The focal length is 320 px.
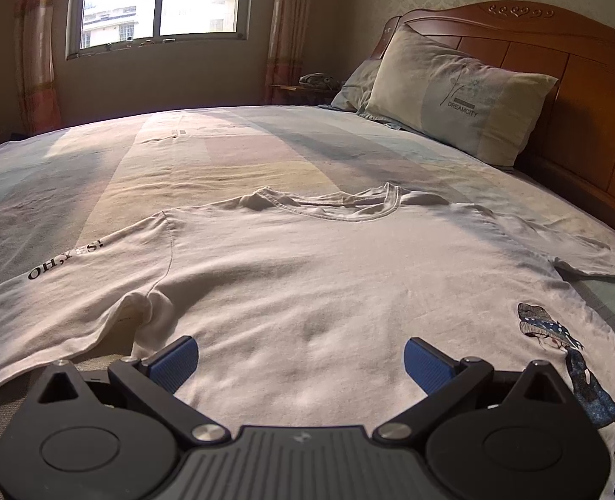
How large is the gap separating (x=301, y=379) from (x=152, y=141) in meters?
0.67

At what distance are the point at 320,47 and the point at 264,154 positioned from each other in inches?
83.75

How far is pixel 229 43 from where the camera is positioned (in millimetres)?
1982

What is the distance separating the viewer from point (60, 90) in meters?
1.58

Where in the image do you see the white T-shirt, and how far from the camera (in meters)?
(327, 275), 0.276 meters

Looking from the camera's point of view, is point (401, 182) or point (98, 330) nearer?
point (98, 330)

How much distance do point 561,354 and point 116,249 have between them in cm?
42.8

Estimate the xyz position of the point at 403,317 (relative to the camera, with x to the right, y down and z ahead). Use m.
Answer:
(0.075, 0.052, 0.236)

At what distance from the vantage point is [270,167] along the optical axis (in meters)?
0.51

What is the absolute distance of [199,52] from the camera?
1.93 m

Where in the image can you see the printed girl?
[568,360]

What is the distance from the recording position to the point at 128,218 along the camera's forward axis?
32.9 centimetres

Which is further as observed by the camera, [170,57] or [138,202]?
[170,57]

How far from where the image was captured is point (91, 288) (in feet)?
0.73

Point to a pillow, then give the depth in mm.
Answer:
(453, 105), 820 mm

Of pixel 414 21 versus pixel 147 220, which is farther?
pixel 414 21

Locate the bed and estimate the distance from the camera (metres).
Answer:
(262, 147), 0.627 metres

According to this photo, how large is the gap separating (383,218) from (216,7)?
8.292 feet

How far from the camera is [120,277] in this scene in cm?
23.9

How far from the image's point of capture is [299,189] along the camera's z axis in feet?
1.46

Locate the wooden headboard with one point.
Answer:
[581,84]

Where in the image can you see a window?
[156, 11]

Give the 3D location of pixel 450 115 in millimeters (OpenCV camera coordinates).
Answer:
(438, -417, 837)
